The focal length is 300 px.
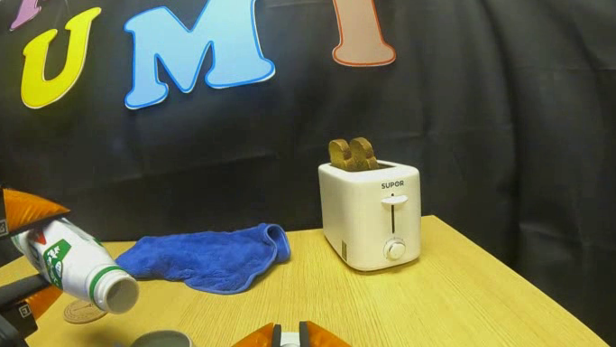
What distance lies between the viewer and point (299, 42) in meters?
0.622

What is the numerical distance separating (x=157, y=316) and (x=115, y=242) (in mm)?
458

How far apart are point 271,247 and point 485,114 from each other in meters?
0.549

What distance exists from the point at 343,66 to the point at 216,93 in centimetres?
30.1

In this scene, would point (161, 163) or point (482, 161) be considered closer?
point (482, 161)

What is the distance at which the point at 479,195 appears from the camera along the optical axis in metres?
0.569

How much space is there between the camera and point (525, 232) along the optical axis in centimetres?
46.5

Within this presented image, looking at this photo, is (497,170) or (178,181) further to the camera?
(178,181)

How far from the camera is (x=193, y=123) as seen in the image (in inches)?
24.59

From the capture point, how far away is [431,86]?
0.639 m

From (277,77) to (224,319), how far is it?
55.7cm

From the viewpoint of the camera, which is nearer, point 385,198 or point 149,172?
point 385,198

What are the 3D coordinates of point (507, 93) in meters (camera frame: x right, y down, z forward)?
(0.425, -0.204, 0.485)

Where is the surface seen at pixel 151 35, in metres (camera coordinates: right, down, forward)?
(-0.389, -0.423, 0.593)

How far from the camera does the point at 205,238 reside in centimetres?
54.6

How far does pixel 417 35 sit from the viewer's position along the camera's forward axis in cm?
62.8

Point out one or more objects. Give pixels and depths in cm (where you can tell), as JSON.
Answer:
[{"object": "table", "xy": [468, 331], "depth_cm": 22.6}, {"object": "bottle", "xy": [79, 260]}]

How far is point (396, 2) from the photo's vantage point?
2.036ft
